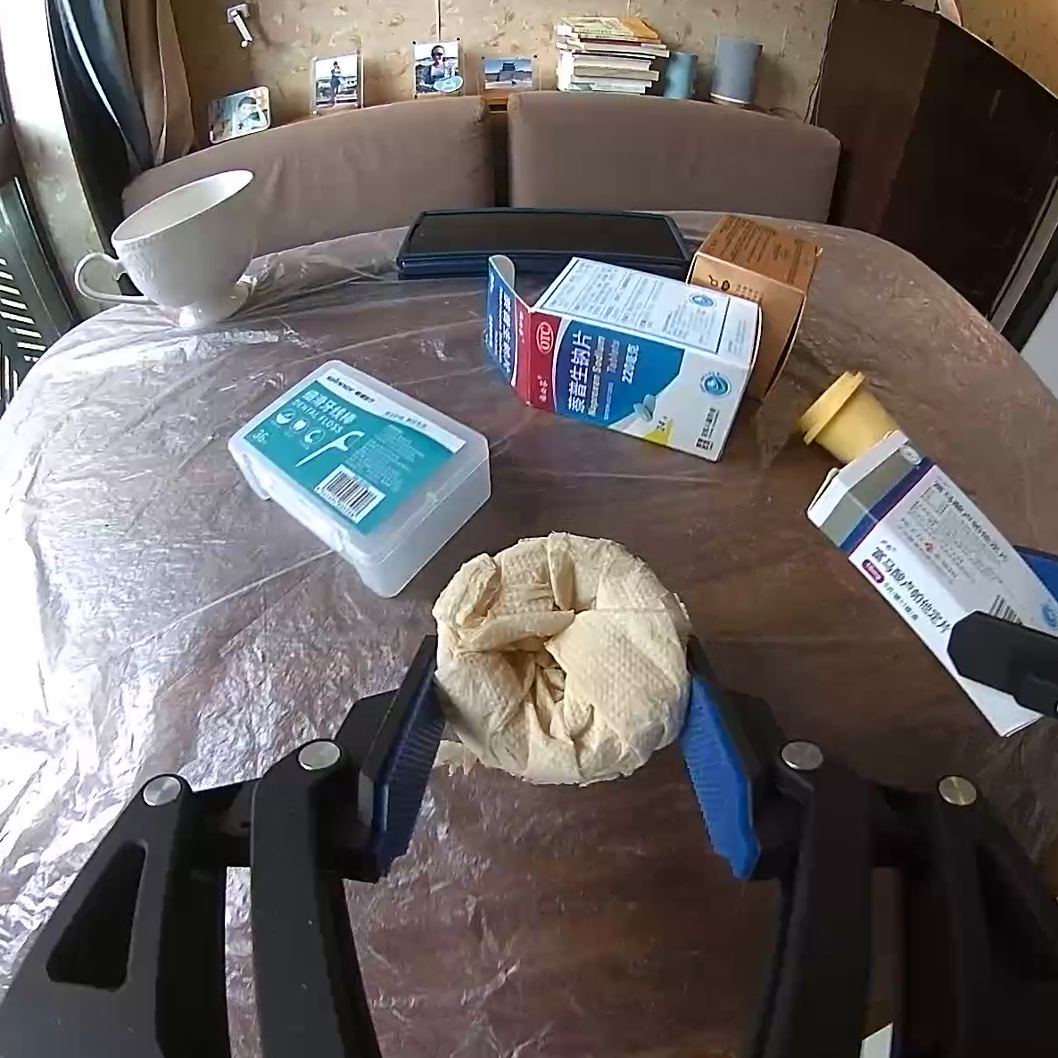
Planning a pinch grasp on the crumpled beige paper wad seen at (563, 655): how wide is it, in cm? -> 4.8 centimeters
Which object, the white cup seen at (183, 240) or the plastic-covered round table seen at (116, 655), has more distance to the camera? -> the white cup
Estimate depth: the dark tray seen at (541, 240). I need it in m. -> 0.264 meters
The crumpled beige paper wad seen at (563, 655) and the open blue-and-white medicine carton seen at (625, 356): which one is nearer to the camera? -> the crumpled beige paper wad
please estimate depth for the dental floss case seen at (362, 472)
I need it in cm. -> 15.3 centimeters
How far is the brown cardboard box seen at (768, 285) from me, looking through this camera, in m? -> 0.177 meters
